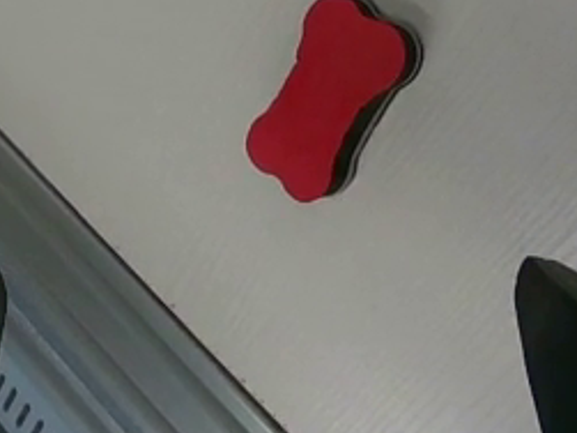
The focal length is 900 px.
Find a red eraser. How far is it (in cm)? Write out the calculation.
Position in the image: (357, 58)
Endpoints: (276, 179), (378, 15)
Span in pixels = sqrt((378 - 276)^2 + (179 - 15)^2) = 193 px
Physical span ≈ 7.0 cm
Distance = focal length * physical span / span in pixels = 900 * 7.0 / 193 = 32.6 cm
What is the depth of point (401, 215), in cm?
32.0
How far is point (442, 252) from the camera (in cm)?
31.4
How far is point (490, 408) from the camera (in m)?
0.313
